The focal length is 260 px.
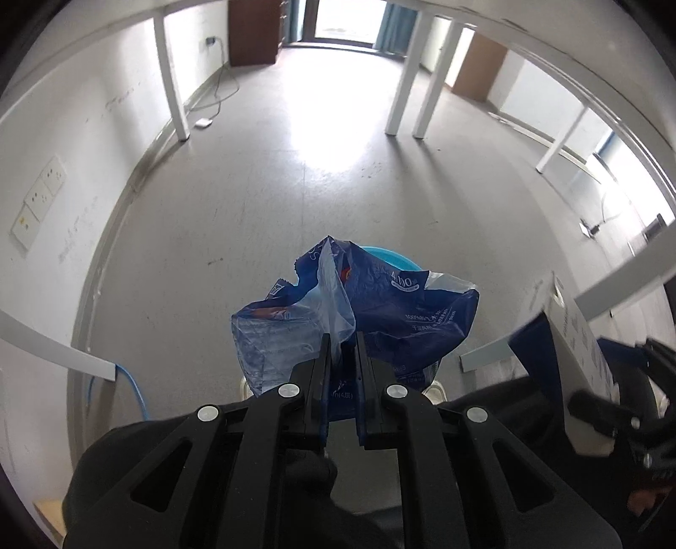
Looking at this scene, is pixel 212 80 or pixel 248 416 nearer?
pixel 248 416

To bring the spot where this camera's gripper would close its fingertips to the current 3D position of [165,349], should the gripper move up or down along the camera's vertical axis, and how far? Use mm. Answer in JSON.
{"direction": "down", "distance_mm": 148}

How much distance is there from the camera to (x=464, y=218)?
2.969ft

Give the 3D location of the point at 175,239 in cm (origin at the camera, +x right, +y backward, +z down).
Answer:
(-53.5, -70.2, -12.9)

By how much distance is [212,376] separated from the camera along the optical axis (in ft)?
1.788

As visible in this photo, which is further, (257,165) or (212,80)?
(212,80)

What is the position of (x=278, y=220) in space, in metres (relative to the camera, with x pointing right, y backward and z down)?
(-0.200, -0.784, -0.187)

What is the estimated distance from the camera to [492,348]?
513 mm

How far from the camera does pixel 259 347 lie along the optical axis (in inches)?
5.04

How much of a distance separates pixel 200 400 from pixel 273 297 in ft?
1.820

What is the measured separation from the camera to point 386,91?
1422 millimetres

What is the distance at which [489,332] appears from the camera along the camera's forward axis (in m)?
0.695

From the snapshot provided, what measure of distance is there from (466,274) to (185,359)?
865mm

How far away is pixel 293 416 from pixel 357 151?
43.34 inches

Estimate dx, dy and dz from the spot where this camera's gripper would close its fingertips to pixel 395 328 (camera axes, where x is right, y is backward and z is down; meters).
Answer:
(0.029, -0.006, -0.009)

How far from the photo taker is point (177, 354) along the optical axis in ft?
1.808

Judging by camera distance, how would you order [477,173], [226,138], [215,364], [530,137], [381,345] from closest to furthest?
[381,345]
[215,364]
[226,138]
[477,173]
[530,137]

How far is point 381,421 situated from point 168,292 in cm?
74.9

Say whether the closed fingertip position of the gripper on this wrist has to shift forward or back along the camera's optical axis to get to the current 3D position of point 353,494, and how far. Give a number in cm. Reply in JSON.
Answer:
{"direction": "forward", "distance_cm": 32.3}

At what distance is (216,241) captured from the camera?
2.359ft

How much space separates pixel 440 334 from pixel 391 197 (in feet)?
2.752

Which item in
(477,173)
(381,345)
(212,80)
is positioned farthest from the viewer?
(212,80)

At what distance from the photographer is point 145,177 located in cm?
81.0

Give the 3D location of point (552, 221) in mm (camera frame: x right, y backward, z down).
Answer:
(1161, -1051, -324)

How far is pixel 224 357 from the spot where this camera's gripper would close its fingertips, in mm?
552

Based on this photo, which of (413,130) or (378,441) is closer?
(378,441)

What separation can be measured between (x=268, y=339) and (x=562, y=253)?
1.413m
